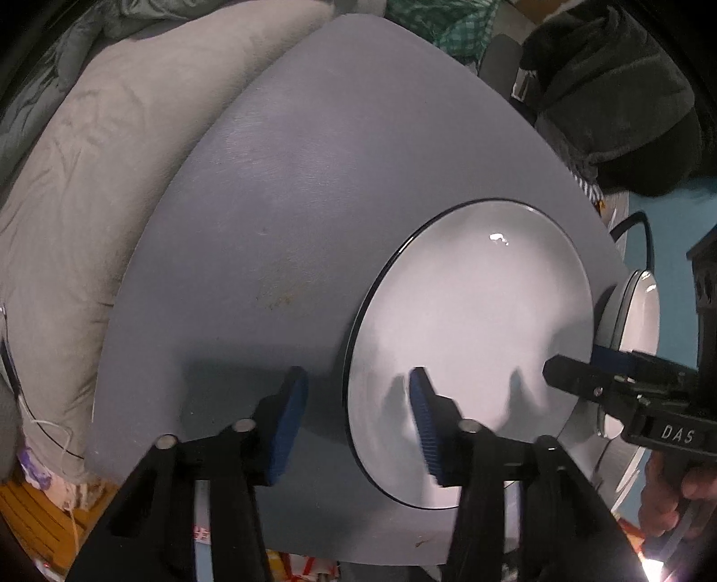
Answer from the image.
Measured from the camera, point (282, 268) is 129 millimeters away.
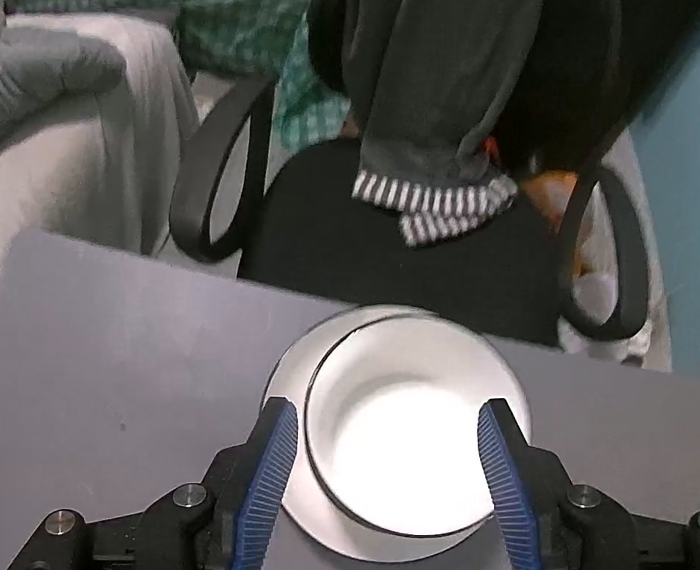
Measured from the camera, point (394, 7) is 531 millimeters away.
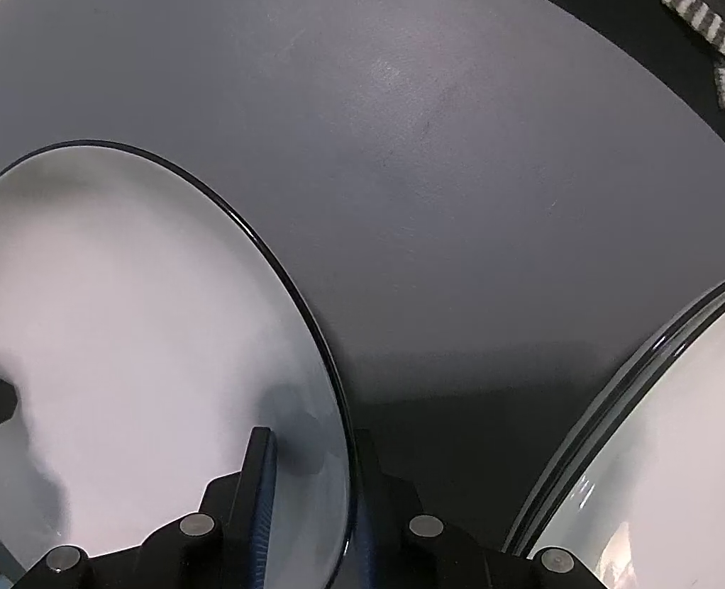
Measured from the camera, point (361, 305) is 124 millimeters away.
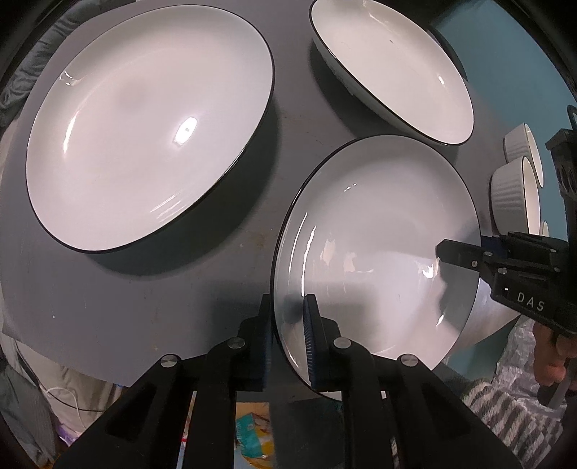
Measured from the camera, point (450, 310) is 139 millimeters away.
